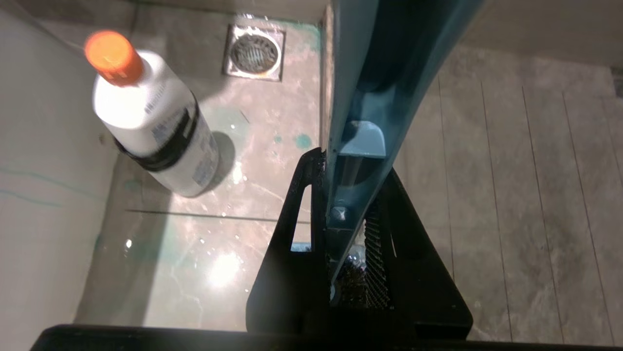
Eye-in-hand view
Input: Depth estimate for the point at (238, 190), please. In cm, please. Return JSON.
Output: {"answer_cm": 45.8}
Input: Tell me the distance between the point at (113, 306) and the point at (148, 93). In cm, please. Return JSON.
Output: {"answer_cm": 29.8}
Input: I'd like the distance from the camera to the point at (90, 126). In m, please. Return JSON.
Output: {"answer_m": 0.399}
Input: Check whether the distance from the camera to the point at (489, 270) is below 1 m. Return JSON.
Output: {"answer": true}
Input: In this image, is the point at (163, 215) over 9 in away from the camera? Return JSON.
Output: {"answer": true}
